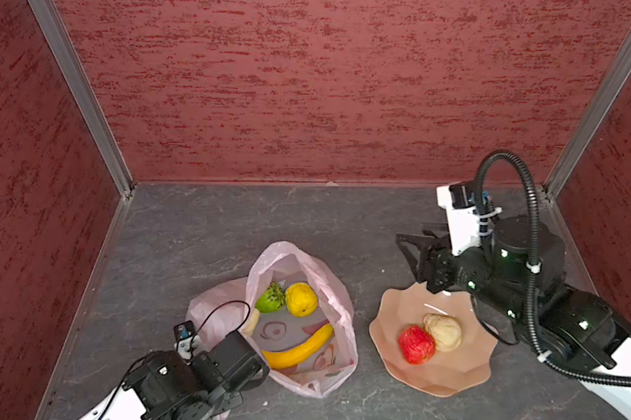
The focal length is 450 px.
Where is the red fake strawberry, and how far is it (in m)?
(416, 345), 0.869 m
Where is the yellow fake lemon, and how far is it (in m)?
(300, 296), 0.940 m
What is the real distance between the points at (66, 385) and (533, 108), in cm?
119.8
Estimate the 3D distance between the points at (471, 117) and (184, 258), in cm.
78.2
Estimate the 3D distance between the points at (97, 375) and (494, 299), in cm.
78.5
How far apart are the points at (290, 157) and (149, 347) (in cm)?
58.2
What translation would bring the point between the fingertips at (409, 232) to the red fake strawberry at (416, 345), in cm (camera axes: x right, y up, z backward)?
5.3, -22.3, -20.0
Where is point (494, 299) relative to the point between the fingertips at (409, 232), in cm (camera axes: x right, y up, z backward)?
7.4, -7.9, 13.7
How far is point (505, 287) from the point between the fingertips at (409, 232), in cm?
18.0
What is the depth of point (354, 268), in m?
1.072
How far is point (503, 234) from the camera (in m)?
0.484
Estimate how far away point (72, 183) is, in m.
1.021
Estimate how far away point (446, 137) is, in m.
1.147
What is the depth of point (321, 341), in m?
0.922
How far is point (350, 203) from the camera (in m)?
1.206
